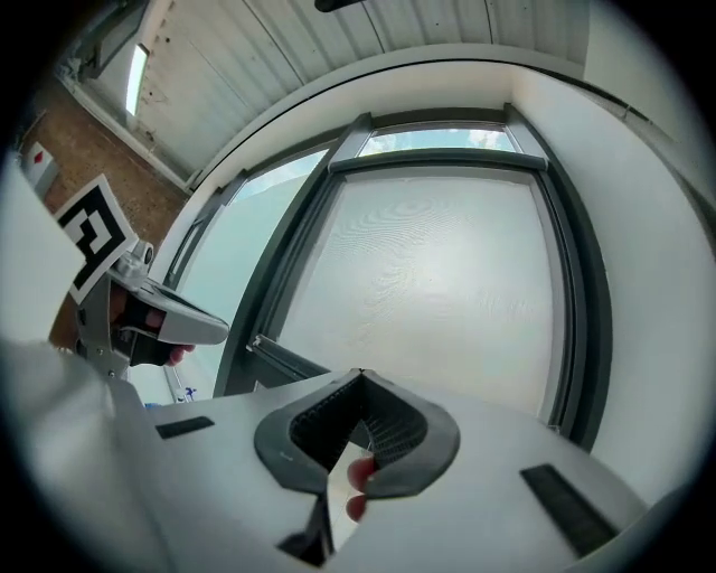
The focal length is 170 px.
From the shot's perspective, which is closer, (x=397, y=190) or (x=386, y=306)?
(x=386, y=306)

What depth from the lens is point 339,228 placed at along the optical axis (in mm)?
605

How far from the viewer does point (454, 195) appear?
1.601 ft

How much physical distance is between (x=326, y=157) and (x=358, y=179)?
209 mm

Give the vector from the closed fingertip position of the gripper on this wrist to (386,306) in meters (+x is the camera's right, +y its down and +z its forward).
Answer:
(0.073, -0.001, 0.329)

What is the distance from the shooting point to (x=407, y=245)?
0.478 meters

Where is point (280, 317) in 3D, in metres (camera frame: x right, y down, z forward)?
(-0.266, 0.102, 0.518)

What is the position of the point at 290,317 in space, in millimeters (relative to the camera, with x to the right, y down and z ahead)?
(-237, 103, 535)

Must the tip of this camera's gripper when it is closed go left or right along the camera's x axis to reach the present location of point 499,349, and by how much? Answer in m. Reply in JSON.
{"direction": "right", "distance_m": 0.316}

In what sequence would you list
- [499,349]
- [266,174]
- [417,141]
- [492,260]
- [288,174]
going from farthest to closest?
[266,174], [288,174], [417,141], [492,260], [499,349]

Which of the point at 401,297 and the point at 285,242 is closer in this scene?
the point at 401,297

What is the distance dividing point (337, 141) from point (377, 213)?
0.567m

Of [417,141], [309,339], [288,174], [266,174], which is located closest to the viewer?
[309,339]

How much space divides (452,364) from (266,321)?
0.525m

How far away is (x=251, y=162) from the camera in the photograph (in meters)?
1.446

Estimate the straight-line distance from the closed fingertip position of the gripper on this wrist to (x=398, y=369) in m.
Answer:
0.309

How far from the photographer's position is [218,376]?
0.418 meters

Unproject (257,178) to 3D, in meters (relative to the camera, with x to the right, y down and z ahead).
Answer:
(-1.053, -1.101, 1.388)

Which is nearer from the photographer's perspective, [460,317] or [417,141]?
[460,317]

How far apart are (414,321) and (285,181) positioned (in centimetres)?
112.6

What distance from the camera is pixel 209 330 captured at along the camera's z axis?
11.6 cm

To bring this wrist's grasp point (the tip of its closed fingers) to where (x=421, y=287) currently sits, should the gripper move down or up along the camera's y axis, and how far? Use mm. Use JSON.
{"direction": "up", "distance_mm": 51}

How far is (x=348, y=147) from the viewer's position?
731mm

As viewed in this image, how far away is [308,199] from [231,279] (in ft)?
1.943

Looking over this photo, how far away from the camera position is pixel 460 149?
1.375 feet

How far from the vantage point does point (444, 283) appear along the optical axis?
0.402 meters

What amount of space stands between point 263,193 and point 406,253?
117.3cm
